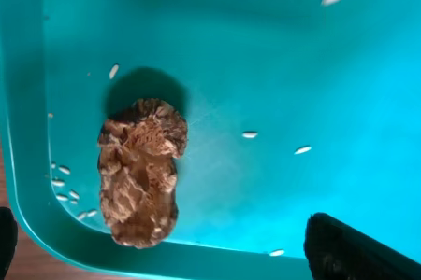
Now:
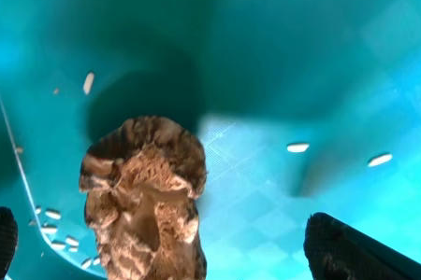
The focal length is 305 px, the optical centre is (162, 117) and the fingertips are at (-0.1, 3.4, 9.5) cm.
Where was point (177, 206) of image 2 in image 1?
[163, 165]
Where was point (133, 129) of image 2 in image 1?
[143, 104]
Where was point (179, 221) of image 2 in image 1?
[163, 175]
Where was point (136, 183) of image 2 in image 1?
[137, 145]
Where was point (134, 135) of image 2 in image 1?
[143, 108]
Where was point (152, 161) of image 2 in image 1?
[150, 129]
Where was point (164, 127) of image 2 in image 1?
[163, 105]
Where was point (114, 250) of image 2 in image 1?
[116, 191]
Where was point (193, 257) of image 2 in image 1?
[170, 203]
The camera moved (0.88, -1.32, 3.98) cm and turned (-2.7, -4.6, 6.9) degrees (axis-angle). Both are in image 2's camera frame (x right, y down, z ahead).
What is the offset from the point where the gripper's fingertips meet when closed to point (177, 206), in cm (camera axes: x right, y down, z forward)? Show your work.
Same point in image 1: (163, 165)
Lens distortion: small
Without the rotation = (163, 165) rotated by (2.7, 4.6, -6.9) degrees = (192, 149)
Disparity in y = 149 - 206 = -57 px
Pixels from centre = 149 - 117 = 32 px
Depth = (focal length × move down - pixels from centre × move ahead) / disparity = (305 × (-1.32) - 32 × 3.98) / (-57) = (-402.6 - 127.36) / (-57) = -529.96 / (-57) = 9.3 cm
Right of the camera = (x - centre x) × depth / focal length = (177 - 162) × 9.3 / 305 = 0.5 cm
Down from the camera = (y - centre y) × depth / focal length = (206 - 117) × 9.3 / 305 = 2.7 cm
Offset = (right, down, depth) - fingertips = (0.5, 2.7, 9.3) - (-0.1, 3.4, 9.5) = (0.6, -0.7, -0.2) cm
If I closed now, would that point be between the fingertips? yes
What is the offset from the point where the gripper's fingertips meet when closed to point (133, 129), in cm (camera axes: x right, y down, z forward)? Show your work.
Same point in image 1: (143, 104)
Lens distortion: small
Without the rotation = (143, 104) rotated by (2.7, 4.6, -6.9) degrees = (165, 91)
Disparity in y = 91 - 129 = -38 px
Pixels from centre = 91 - 117 = -26 px
Depth = (focal length × move down - pixels from centre × move ahead) / disparity = (305 × (-1.32) - (-26) × 3.98) / (-38) = (-402.6 - (-103.48)) / (-38) = -299.12 / (-38) = 7.9 cm
Right of the camera = (x - centre x) × depth / focal length = (133 - 162) × 7.9 / 305 = -0.8 cm
Down from the camera = (y - centre y) × depth / focal length = (129 - 117) × 7.9 / 305 = 0.3 cm
Offset = (right, down, depth) - fingertips = (-0.8, 0.3, 7.9) - (-0.1, 3.4, 9.5) = (-0.7, -3.1, -1.6) cm
If I closed now, would that point be between the fingertips? no
